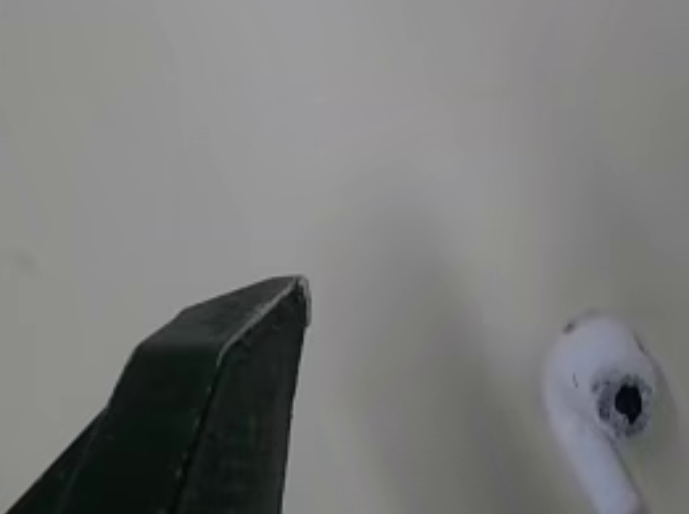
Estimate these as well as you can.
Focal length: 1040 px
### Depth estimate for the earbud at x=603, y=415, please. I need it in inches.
5.9 inches

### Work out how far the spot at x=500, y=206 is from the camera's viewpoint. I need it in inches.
6.0 inches

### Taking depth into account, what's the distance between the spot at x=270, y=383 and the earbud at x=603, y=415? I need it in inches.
3.0 inches

